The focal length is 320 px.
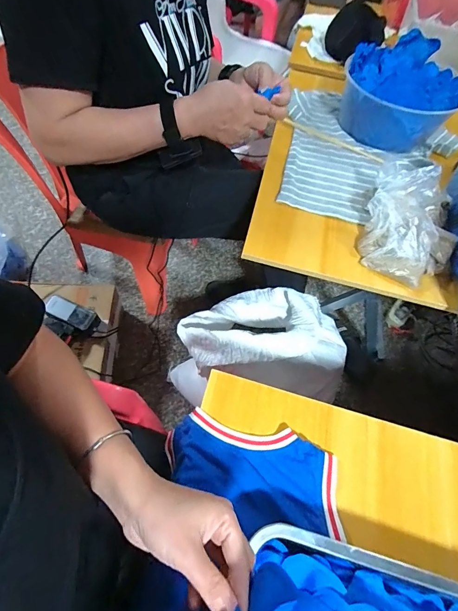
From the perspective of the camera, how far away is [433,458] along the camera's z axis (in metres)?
0.431

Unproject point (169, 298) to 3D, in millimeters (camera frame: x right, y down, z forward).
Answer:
(-205, -27, 1074)

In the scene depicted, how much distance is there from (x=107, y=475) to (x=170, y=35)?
2.131 ft

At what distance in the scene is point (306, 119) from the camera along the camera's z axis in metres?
0.727

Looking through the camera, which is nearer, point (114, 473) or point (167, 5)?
point (114, 473)

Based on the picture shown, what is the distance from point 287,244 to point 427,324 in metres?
0.950

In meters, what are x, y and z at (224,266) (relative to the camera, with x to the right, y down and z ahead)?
(-0.020, -0.146, 1.180)

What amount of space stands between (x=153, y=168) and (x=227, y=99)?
211 millimetres

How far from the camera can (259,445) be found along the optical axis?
0.402 metres

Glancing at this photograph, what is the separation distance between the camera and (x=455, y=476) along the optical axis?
1.404 ft

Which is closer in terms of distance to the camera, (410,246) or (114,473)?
(114,473)

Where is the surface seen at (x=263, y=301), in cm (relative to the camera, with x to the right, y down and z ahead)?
(8.2, -1.2, 81.2)

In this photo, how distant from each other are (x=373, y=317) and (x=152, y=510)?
921 mm

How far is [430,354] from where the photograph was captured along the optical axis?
116.0 cm

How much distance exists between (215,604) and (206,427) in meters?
0.178

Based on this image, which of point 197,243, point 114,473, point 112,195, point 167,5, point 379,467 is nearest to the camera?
point 114,473

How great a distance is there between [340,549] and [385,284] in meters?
0.348

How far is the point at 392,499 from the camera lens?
402 mm

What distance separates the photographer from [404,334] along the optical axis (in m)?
1.177

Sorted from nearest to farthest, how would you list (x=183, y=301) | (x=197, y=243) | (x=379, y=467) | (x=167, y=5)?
(x=379, y=467)
(x=167, y=5)
(x=183, y=301)
(x=197, y=243)

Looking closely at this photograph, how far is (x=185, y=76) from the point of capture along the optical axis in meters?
0.551

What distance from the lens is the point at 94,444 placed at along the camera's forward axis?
0.292m

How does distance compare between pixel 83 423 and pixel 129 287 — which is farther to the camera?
pixel 129 287
